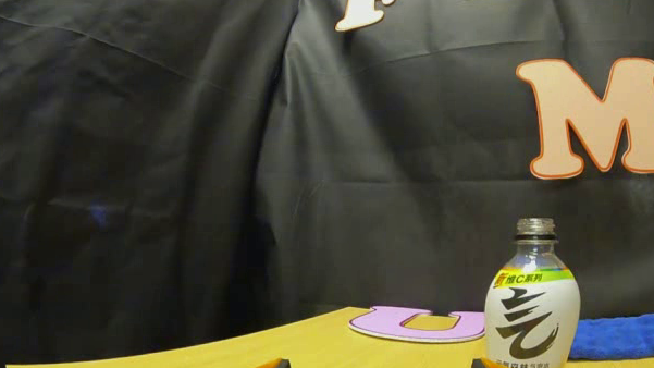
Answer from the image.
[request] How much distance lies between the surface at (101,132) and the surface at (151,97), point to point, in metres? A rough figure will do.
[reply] Straight line: 0.18m.
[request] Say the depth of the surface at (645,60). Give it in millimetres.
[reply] 556mm, roughly.
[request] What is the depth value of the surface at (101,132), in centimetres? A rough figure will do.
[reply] It's 71cm away.
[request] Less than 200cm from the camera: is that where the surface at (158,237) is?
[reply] Yes.
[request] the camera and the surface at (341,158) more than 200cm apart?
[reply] No.
